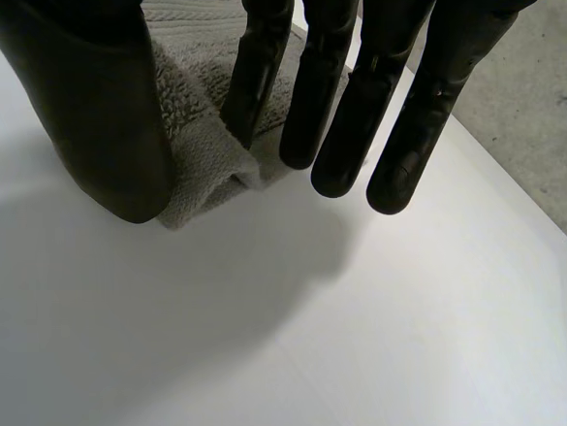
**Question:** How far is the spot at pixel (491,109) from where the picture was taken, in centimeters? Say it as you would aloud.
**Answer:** fifty-four centimetres

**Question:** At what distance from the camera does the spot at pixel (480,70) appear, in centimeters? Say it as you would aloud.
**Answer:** fifty-three centimetres

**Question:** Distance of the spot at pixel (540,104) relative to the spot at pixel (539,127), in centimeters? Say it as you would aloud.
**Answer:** three centimetres

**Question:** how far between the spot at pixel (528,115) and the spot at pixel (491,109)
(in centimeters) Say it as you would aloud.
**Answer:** five centimetres

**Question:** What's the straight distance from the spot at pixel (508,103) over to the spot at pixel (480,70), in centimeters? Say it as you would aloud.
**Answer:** six centimetres

